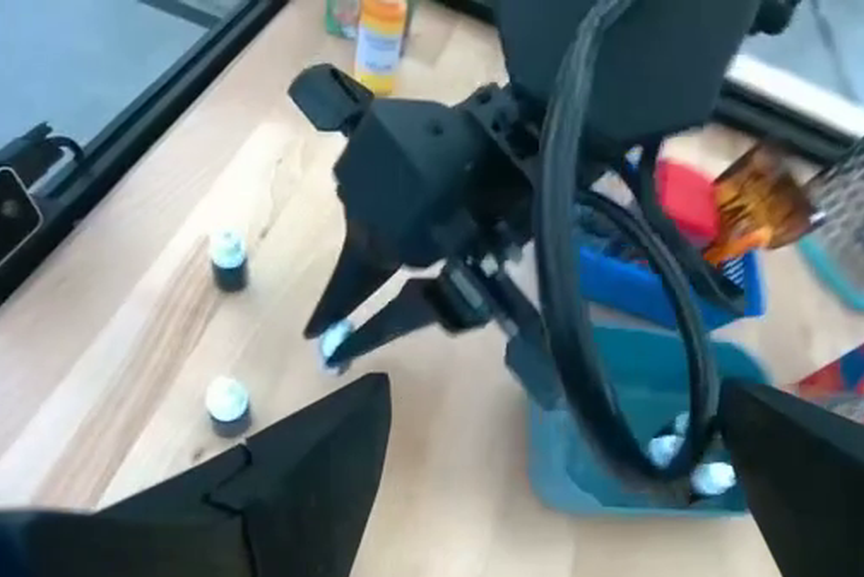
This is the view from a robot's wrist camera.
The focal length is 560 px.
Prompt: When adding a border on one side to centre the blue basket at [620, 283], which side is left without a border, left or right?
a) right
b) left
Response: b)

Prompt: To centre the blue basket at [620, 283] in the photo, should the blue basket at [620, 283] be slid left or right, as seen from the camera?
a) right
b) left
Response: b)

